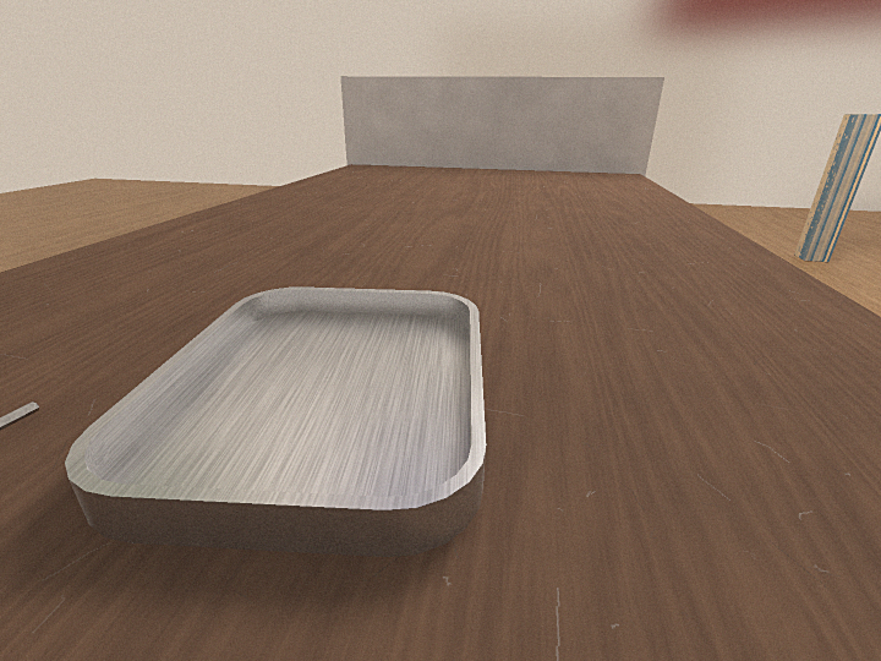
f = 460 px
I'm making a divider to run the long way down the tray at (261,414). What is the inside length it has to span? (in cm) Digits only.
19
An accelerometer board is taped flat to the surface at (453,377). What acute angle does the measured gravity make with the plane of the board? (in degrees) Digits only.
90
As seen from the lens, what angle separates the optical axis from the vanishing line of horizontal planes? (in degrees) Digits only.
26
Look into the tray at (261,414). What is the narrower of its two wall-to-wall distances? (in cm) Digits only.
15
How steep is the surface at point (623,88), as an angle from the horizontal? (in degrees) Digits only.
90
